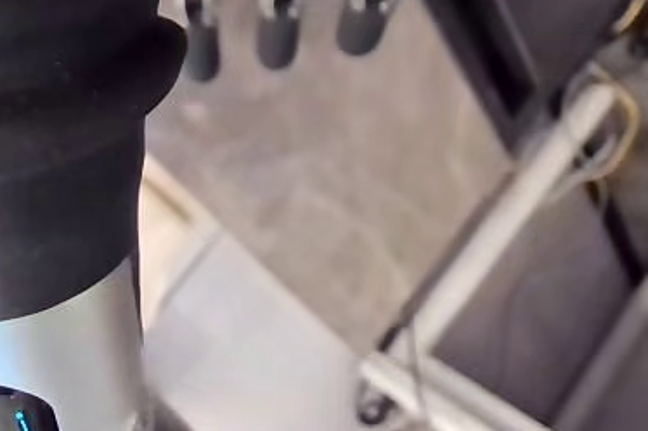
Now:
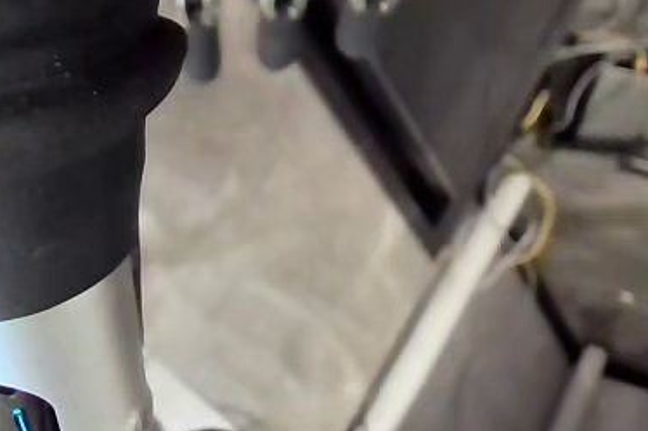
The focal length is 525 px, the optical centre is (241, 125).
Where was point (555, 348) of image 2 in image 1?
[617, 269]
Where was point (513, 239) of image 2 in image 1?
[587, 155]
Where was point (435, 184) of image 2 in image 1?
[519, 69]
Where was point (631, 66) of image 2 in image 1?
out of view
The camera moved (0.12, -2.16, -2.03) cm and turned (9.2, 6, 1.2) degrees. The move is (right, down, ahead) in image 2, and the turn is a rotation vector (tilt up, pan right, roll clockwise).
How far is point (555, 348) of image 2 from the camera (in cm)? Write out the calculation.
In image 1: (617, 269)
Lens distortion: small
With the camera's turn undone = (617, 269) rotated by (-9.2, -6, -1.2) degrees = (561, 344)
Parallax in x = 561 - 555 = 6 px, too small to triangulate
Depth by eye ≈ 134.4 cm
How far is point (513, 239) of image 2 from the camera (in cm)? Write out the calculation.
In image 1: (587, 155)
Lens distortion: small
With the camera's turn undone = (587, 155) rotated by (-9.2, -6, -1.2) degrees = (520, 230)
Parallax in y = 230 - 239 = -9 px, too small to triangulate
Depth by eye ≈ 103.8 cm
